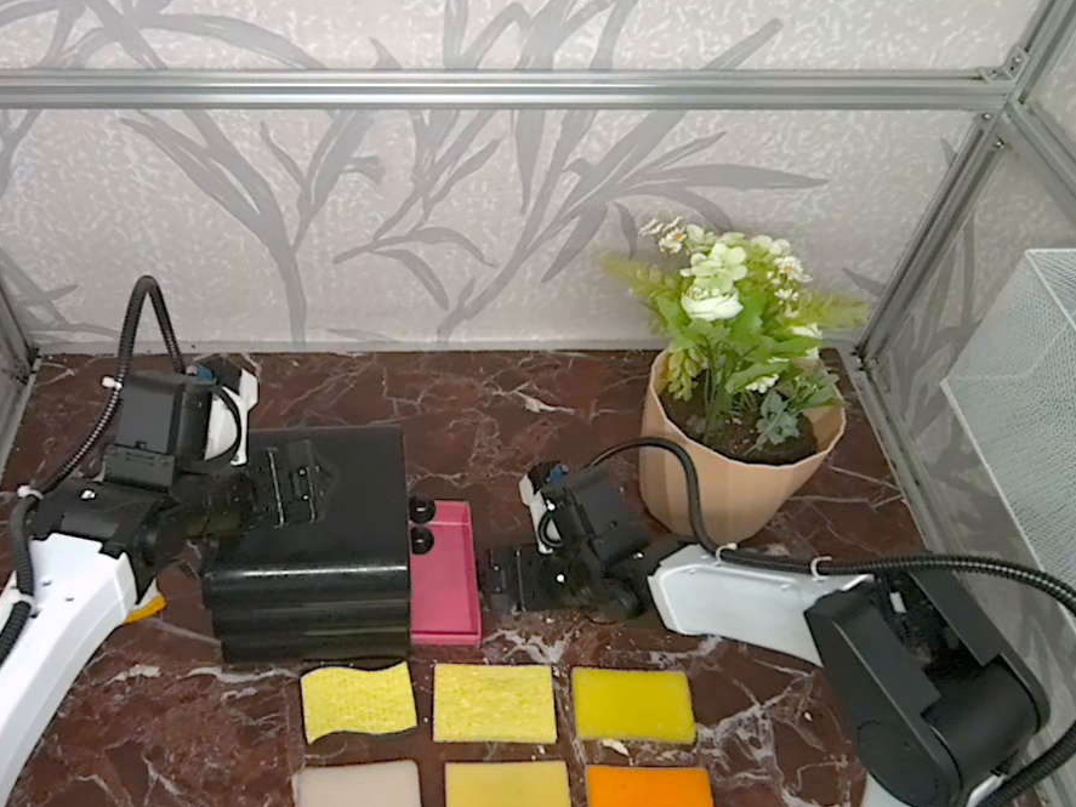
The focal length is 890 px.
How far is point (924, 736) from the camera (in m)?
0.489
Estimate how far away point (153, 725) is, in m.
0.901
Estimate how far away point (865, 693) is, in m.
0.507
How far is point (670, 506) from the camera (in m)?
0.990
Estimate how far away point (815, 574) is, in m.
0.569
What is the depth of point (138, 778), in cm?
86.5
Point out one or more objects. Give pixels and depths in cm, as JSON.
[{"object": "yellow cellulose sponge", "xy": [471, 703], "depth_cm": 90.1}, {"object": "wavy yellow cloth sponge", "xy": [335, 699], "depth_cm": 89.4}, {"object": "bright yellow foam sponge", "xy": [655, 706], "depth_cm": 90.1}, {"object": "pale yellow foam sponge", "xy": [488, 801], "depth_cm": 83.3}, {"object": "orange foam sponge", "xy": [632, 806], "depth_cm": 84.2}, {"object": "green artificial plant", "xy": [723, 307], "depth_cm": 85.2}]
